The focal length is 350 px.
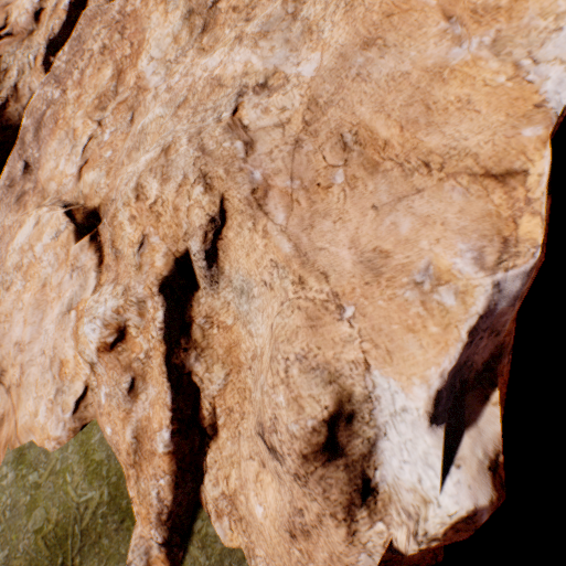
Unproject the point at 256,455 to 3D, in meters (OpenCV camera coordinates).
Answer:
(-1.00, 6.50, 13.77)

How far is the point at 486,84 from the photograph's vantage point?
1227 cm

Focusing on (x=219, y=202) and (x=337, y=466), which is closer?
(x=337, y=466)

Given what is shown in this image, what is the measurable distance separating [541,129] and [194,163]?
13.0 metres

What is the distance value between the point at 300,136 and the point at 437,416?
1203 cm

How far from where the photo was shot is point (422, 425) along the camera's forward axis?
32.1 ft

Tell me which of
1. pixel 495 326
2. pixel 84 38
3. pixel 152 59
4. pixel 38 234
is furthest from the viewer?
pixel 84 38

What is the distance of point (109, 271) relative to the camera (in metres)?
18.6

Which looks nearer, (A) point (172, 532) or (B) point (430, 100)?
(B) point (430, 100)

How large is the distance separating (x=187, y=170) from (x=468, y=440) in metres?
14.6

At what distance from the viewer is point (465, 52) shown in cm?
1274

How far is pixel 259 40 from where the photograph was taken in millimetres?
17937

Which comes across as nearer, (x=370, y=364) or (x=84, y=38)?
(x=370, y=364)

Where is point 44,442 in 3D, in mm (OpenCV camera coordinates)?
(-11769, 7855, 17902)

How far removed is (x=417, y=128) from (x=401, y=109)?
46.5 inches

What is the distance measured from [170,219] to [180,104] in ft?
28.5

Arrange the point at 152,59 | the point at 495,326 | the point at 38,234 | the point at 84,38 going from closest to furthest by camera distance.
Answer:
the point at 495,326
the point at 38,234
the point at 152,59
the point at 84,38

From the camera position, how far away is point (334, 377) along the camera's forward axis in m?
11.0

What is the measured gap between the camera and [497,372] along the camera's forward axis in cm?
1077

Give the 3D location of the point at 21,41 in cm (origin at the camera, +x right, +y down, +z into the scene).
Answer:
(-2907, -2690, 3791)

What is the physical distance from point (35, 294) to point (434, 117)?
22.6 m

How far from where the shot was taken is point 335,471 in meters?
11.0

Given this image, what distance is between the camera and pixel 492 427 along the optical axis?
9775mm
